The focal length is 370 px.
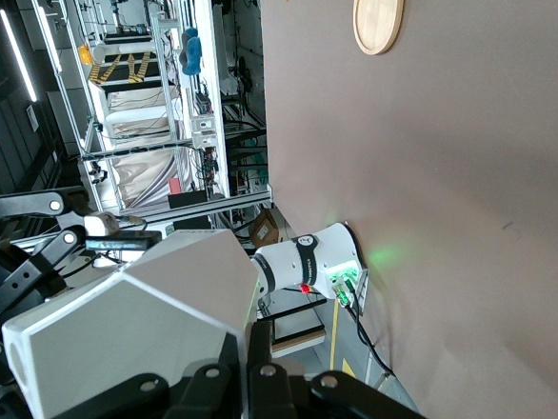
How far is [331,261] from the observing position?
944 mm

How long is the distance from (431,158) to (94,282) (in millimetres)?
588

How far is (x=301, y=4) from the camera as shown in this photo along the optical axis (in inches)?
39.20

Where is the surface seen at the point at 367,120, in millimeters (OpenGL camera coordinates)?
(190, 192, -796)

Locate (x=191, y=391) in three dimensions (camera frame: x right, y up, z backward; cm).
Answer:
(-2.5, -5.2, -10.5)

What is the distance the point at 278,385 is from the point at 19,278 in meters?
0.229

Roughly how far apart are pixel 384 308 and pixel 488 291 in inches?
13.29

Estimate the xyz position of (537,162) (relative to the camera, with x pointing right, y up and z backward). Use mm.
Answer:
(315, 58, -449)

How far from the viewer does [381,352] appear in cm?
93.2

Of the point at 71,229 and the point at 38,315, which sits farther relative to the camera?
the point at 71,229

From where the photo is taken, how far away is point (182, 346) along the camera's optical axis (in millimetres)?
188

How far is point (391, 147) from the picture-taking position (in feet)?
2.394

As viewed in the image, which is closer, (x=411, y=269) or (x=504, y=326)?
(x=504, y=326)

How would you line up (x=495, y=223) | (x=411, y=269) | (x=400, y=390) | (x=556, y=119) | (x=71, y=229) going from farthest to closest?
(x=400, y=390) → (x=411, y=269) → (x=495, y=223) → (x=556, y=119) → (x=71, y=229)

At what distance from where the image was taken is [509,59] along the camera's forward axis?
1.503ft

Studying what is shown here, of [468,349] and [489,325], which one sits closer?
[489,325]

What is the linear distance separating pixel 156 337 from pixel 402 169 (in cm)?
62.2

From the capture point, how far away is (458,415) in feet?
2.241

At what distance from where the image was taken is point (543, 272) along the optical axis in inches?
18.43

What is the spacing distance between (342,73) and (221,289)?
2.622ft

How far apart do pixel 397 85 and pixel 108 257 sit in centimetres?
59.8

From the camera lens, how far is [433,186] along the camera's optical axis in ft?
2.076

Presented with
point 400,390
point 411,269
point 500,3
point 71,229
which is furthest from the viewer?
point 400,390
